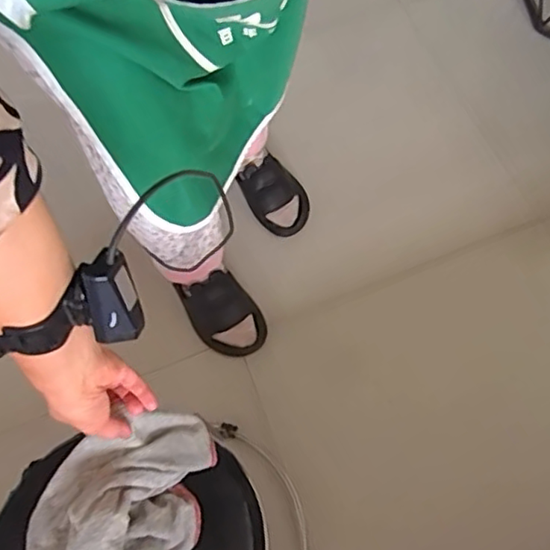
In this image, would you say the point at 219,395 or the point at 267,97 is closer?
the point at 267,97

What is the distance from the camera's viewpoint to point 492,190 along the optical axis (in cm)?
109.3

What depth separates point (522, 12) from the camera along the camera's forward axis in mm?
1244

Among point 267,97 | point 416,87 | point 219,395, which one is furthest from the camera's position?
point 416,87

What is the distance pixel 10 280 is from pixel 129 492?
0.980 ft

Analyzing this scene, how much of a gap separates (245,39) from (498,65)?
0.830m

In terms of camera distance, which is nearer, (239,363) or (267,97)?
(267,97)

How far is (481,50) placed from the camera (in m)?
1.224

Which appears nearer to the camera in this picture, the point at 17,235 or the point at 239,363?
the point at 17,235

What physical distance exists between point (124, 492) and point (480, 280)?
28.97 inches

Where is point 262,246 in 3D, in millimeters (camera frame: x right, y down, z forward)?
(-20, -57, 1128)

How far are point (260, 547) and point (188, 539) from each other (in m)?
0.079

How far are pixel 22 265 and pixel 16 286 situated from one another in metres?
0.015

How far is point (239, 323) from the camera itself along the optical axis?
3.172 feet

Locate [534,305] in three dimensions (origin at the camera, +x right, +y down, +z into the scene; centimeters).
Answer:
(47.3, 5.5, 102.8)

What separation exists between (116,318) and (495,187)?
0.865 metres

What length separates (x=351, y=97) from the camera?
48.94 inches

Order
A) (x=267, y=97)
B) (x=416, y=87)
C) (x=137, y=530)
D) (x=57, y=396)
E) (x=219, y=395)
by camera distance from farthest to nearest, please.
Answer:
(x=416, y=87) > (x=219, y=395) > (x=267, y=97) > (x=137, y=530) > (x=57, y=396)

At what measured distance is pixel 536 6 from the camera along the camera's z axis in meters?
1.226

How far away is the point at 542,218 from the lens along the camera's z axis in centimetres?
104.9

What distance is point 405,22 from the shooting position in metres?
1.294

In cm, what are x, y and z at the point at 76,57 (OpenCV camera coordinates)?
(-16.2, -18.2, 50.0)

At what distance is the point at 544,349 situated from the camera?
1.004 metres
